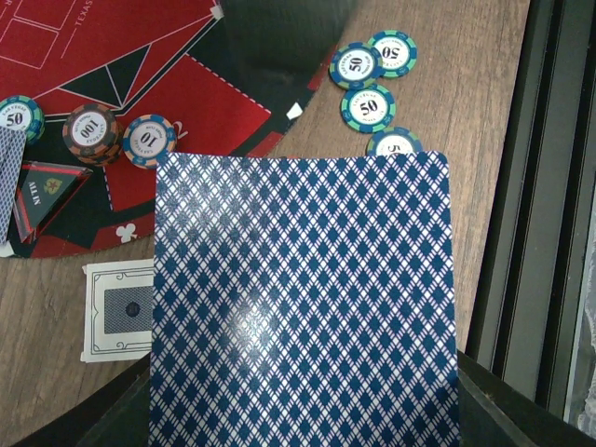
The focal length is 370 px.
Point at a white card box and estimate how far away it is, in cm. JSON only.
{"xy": [116, 309], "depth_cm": 23.8}
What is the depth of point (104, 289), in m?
0.241
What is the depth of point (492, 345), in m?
0.241
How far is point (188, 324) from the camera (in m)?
0.071
